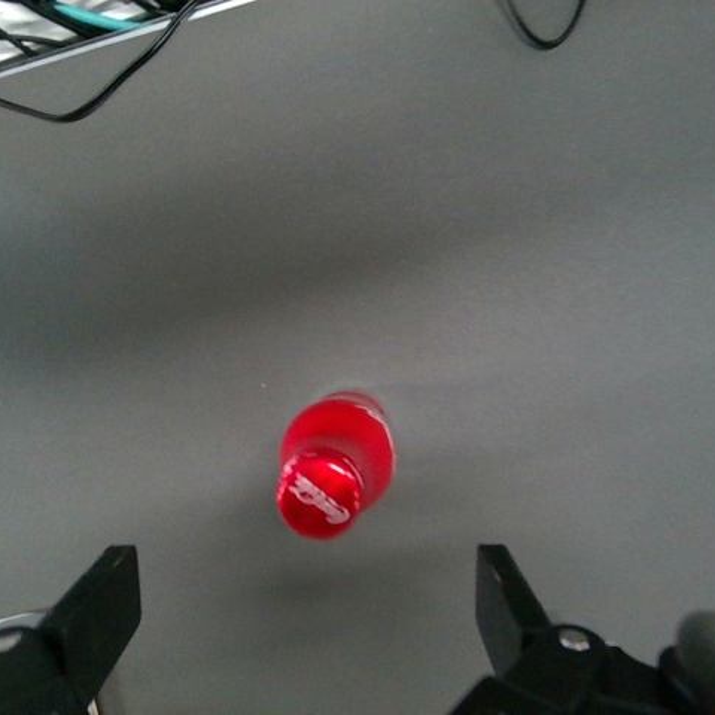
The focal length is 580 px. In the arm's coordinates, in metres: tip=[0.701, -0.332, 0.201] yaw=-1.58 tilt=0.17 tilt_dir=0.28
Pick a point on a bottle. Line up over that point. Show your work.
Bottle: pixel (335, 458)
Going straight down, the gripper lands at: (311, 530)
Offset right in the image ~ 0.008 m
Offset up in the image ~ 0.022 m
Image right, in the arm's axes = (cos(yaw), sin(yaw)) = (cos(-1.58), sin(-1.58)) = (-0.009, -1.000)
Image up, in the arm's axes = (-sin(yaw), cos(yaw)) = (1.000, -0.009)
Move = offset right * image right + offset up * image up = 0.008 * (-0.009, -1.000) + 0.022 * (1.000, -0.009) = (0.022, -0.008) m
Goal = tip + move = (0.701, -0.332) + (0.022, -0.008) = (0.723, -0.340) m
Length of the move = sqrt(0.022**2 + (-0.008)**2) = 0.023 m
Lined up to begin with (within 0.02 m)? 0.023 >= 0.02, so no
